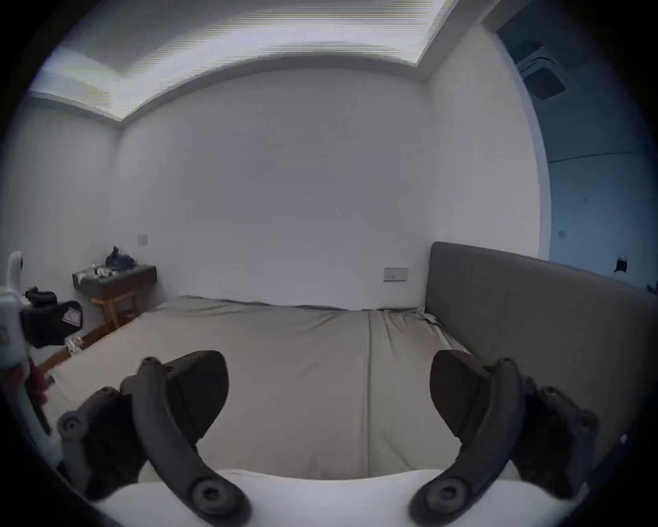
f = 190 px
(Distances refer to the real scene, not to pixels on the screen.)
Let me check the distance from the spot at pixel (220, 126) to the spot at pixel (192, 158).
=> 33.1 cm
Estimate depth: the spot at pixel (220, 126).
=> 109.4 cm
From the camera's point of view, how much farther is the spot at pixel (288, 148) than the spot at pixel (418, 364)?
=> 42.8 cm
Can you tell how far the spot at pixel (354, 364) is from the camera?
=> 75.1 cm
So how far away from us is the spot at pixel (195, 235) in this picture?
=> 124.9 cm
What's the distance to the spot at pixel (192, 158) from the camera position?
=> 113.5 cm
Tell me how far into the scene the spot at pixel (291, 196) sits, measured from the camera.
=> 121.2 cm
